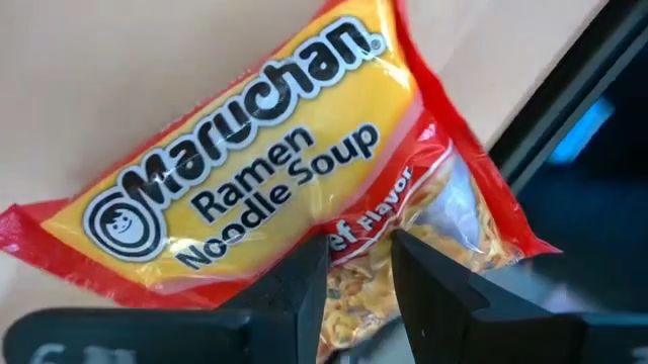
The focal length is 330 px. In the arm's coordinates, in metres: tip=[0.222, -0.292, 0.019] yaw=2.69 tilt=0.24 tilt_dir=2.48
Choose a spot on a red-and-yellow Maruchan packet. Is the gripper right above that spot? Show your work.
Red-and-yellow Maruchan packet: at (273, 173)
Where the gripper would land: (357, 242)
Gap right in the image ~ -0.026 m
Gap up in the image ~ 0.028 m
Image right, in the arm's axes = (cos(yaw), sin(yaw)) = (cos(2.69), sin(2.69)) = (-0.900, 0.436)
Image up, in the arm's axes = (-sin(yaw), cos(yaw)) = (-0.436, -0.900)
Move = gap right * image right + gap up * image up = -0.026 * (-0.900, 0.436) + 0.028 * (-0.436, -0.900) = (0.011, -0.037) m
Target = tip + move = (0.222, -0.292) + (0.011, -0.037) = (0.233, -0.329) m
Length of the move = sqrt(0.011**2 + (-0.037)**2) = 0.039 m
Lined up (within 0.02 m)? 0.039 >= 0.02, so no
